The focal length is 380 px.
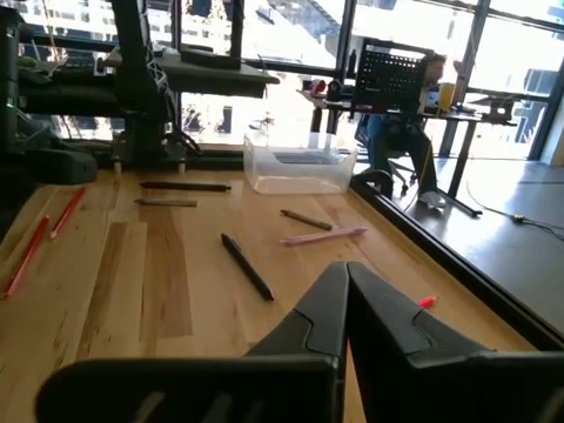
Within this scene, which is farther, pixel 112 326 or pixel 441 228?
pixel 441 228

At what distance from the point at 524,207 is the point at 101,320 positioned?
148.51 inches

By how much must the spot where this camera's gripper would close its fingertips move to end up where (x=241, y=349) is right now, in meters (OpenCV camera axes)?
(-0.054, 0.101, 0.223)

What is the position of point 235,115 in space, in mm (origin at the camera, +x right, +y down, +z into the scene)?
(-385, -809, 3252)

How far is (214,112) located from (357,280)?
3.268 meters

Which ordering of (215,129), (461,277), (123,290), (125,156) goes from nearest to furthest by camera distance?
1. (123,290)
2. (461,277)
3. (125,156)
4. (215,129)

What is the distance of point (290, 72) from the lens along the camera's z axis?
3507 mm

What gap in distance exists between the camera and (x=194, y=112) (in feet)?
10.357

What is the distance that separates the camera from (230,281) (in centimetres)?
42.1

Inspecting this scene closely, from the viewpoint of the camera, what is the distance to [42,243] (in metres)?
0.454

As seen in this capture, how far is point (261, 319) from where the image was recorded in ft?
1.209

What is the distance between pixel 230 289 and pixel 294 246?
12.8 centimetres

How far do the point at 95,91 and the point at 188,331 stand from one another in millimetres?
865

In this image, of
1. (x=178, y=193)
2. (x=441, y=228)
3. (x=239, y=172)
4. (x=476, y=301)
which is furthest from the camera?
(x=441, y=228)

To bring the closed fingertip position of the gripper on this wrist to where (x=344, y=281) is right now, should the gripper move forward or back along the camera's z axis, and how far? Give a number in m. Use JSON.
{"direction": "back", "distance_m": 0.019}

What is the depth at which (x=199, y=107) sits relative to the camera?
3.152m

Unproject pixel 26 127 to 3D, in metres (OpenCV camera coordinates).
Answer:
(-0.395, -0.130, 0.618)

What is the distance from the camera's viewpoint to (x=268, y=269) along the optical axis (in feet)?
1.479

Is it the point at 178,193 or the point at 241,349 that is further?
the point at 178,193

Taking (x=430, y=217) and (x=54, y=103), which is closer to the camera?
(x=54, y=103)

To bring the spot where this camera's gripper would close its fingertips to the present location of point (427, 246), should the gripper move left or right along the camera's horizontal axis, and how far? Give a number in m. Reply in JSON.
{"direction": "right", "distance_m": 0.191}

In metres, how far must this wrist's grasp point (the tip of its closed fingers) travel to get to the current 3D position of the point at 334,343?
0.048

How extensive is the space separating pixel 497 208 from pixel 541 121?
87.79 inches

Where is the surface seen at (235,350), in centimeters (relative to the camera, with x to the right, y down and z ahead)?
(-3.9, 12.0, 32.9)

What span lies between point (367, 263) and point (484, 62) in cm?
452.7

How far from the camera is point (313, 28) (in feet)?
11.163

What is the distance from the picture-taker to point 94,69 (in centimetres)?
109.2
